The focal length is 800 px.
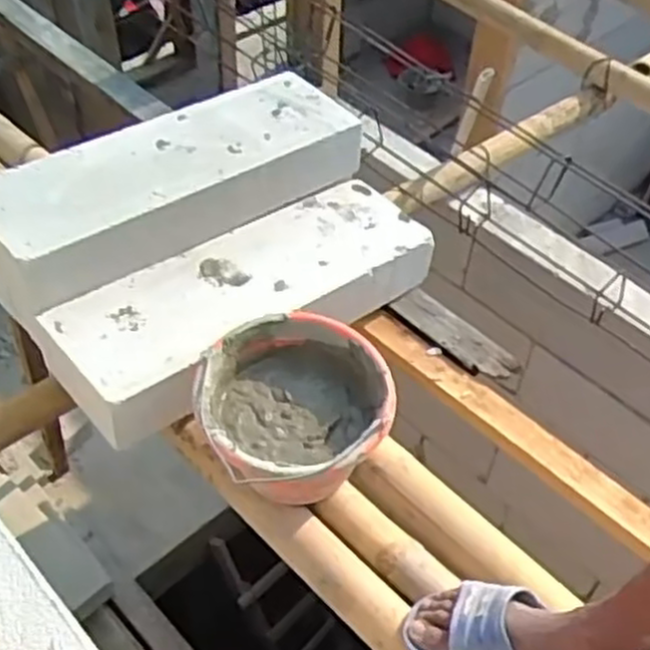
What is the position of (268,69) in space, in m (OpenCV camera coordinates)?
(-0.124, -0.565, 1.792)

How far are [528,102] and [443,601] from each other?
6.134 feet

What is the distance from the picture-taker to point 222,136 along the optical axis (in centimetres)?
123.8

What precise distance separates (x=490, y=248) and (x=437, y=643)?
80.7 centimetres

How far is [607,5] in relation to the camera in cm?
240.0

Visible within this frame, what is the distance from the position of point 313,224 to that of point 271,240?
8.9 cm

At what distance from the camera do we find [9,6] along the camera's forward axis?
1.81 metres

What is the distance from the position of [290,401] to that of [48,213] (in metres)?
0.41

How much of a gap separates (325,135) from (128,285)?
38.7 centimetres

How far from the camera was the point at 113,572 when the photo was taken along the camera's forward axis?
2.44m

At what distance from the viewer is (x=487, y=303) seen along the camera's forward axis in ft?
5.41

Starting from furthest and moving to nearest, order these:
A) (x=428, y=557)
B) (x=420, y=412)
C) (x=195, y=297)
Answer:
(x=420, y=412) > (x=195, y=297) > (x=428, y=557)

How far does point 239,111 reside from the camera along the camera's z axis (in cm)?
127.4

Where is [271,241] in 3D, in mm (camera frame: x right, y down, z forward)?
(-79, -124, 1195)

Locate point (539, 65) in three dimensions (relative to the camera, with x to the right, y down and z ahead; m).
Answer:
(0.627, -0.756, 2.351)

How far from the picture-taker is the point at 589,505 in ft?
3.67

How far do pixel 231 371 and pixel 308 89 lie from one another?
20.81 inches

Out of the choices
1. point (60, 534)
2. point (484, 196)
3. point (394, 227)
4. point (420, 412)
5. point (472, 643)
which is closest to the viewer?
point (472, 643)

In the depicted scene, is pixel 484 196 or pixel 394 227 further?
pixel 484 196

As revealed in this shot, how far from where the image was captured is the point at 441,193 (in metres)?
1.54

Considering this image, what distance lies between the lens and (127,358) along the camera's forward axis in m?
1.02

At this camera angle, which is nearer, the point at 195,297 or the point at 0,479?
the point at 195,297
